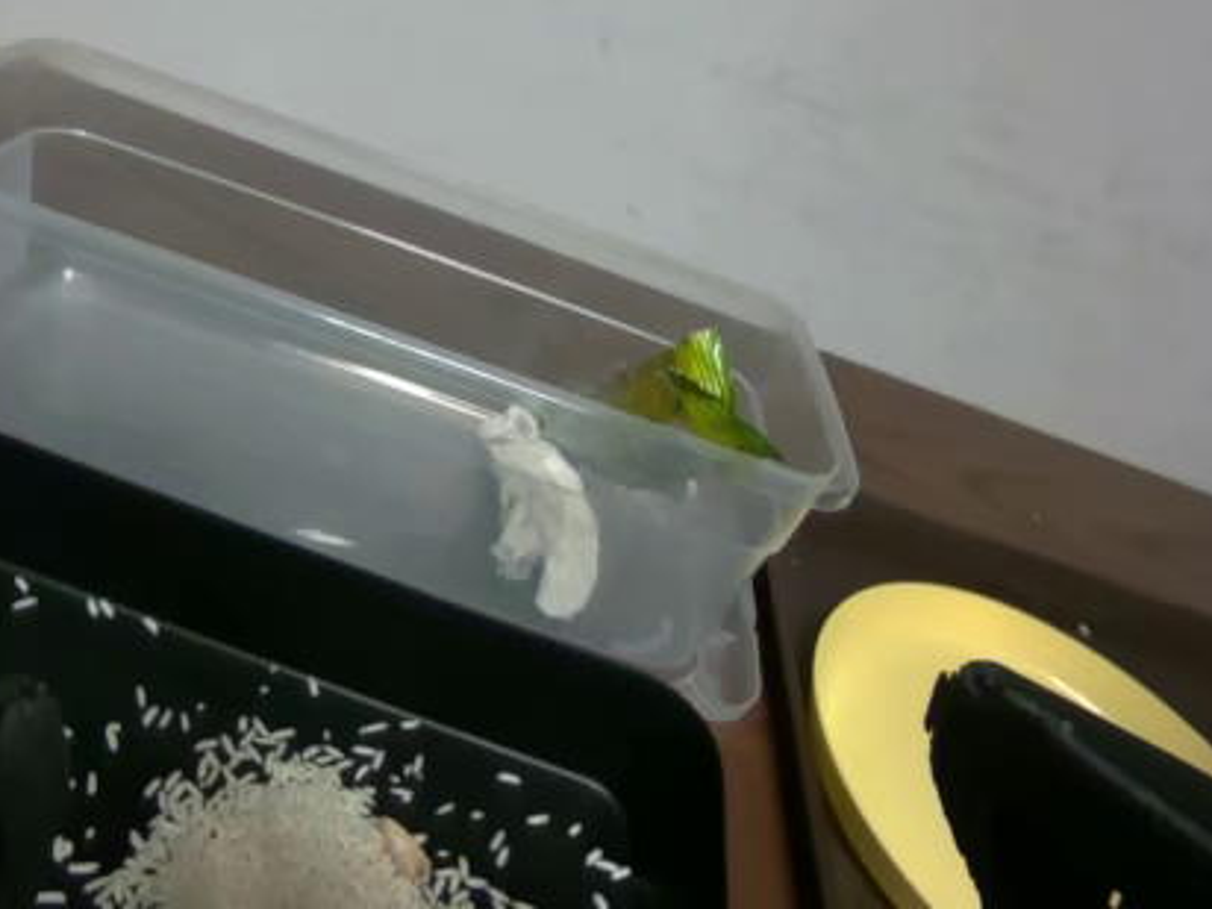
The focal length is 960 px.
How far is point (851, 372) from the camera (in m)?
0.602
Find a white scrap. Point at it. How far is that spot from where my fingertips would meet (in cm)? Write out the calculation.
Where the fingertips would meet: at (484, 720), depth ≈ 9.5 cm
White scrap: at (548, 522), depth ≈ 29.7 cm
Ahead = object depth − fingertip depth = 29.7 − 9.5 = 20.2 cm
Right of the fingertips ≈ 1.8 cm
Down from the fingertips ≈ 1.0 cm
Straight-line distance = √(ahead² + right² + down²) = √(20.2² + 1.8² + 1.0²) = 20.3 cm
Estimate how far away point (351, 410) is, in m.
0.280
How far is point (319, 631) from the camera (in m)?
0.279
